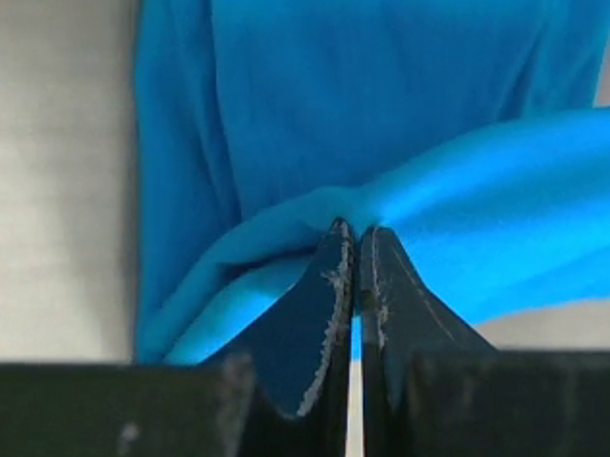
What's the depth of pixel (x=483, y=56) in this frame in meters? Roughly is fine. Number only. 0.30
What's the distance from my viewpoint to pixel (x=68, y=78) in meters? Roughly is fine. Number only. 0.24
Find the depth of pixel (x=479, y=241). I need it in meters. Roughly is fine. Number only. 0.20
